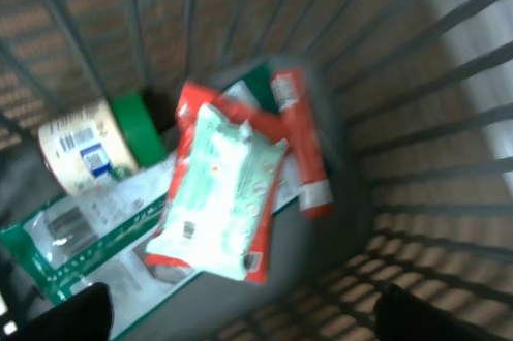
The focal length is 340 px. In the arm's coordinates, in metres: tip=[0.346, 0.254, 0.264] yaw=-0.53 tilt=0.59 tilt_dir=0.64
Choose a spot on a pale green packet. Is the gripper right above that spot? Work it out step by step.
Pale green packet: at (214, 213)
Going straight down, the gripper lands at: (182, 243)
Gap right in the image ≈ 0.025 m
Gap up in the image ≈ 0.025 m
Image right, in the arm's axes = (cos(yaw), sin(yaw)) = (cos(-0.53), sin(-0.53)) = (0.863, -0.506)
Image up, in the arm's axes = (-sin(yaw), cos(yaw)) = (0.506, 0.863)
Move = gap right × image right + gap up × image up = 0.025 × (0.863, -0.506) + 0.025 × (0.506, 0.863) = (0.034, 0.009) m
Target = tip + move = (0.346, 0.254) + (0.034, 0.009) = (0.380, 0.263) m
Length of the move = √(0.034² + 0.009²) = 0.035 m
Lined up (within 0.02 m)? 0.035 ≥ 0.02, so no
